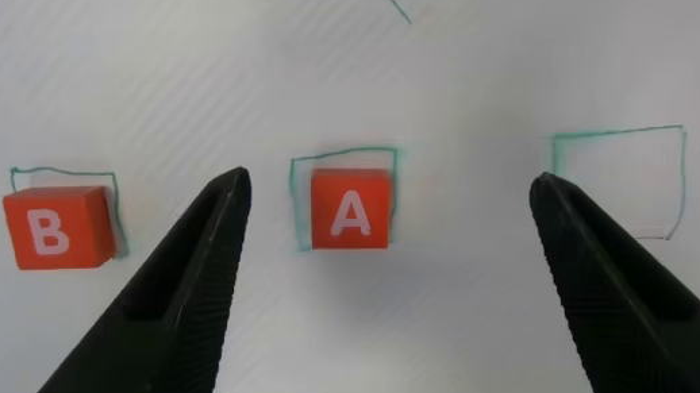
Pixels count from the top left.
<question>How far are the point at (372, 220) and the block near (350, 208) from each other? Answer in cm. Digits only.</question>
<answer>1.0</answer>
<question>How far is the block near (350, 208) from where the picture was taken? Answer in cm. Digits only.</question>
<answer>16.6</answer>
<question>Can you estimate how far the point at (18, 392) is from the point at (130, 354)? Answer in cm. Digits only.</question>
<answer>18.1</answer>
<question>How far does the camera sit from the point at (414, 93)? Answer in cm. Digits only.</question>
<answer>17.1</answer>
